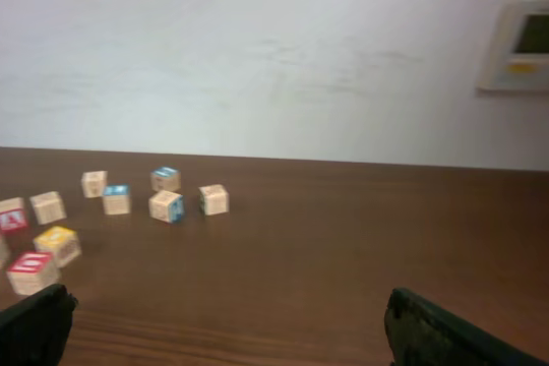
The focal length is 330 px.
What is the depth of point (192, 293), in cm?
33.2
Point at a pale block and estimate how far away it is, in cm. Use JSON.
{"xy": [57, 242], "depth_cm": 35.6}
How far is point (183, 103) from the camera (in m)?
0.602
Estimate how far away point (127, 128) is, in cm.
63.7
